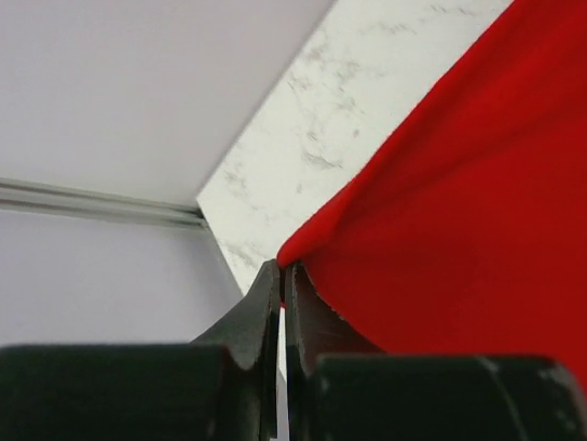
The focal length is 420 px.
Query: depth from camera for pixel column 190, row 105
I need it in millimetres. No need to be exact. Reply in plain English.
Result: That's 599 mm.
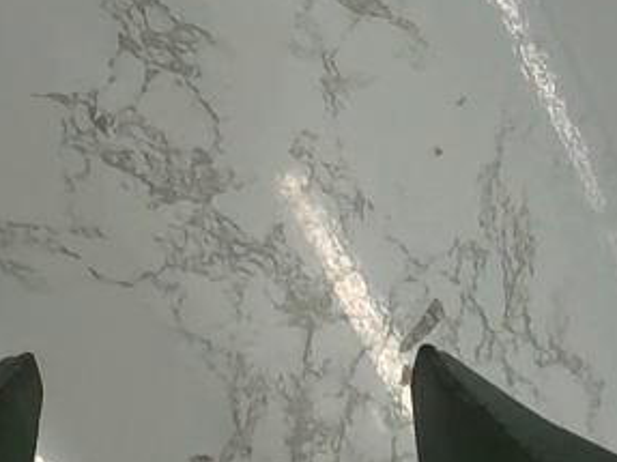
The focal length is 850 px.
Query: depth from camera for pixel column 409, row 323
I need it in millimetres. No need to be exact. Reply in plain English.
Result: That's 350 mm.
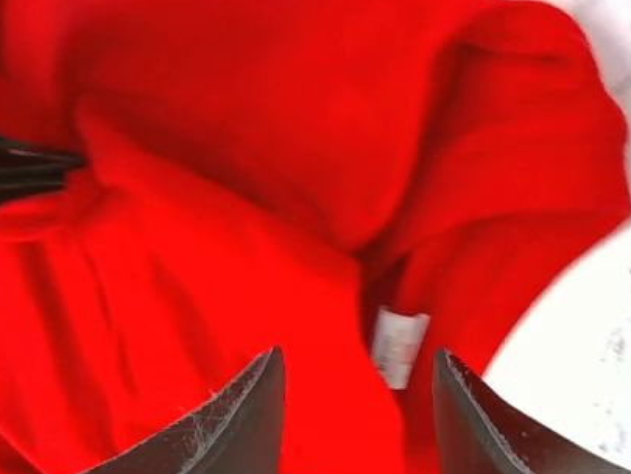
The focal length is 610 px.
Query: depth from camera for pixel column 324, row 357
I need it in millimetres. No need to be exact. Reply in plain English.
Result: That's 195 mm.
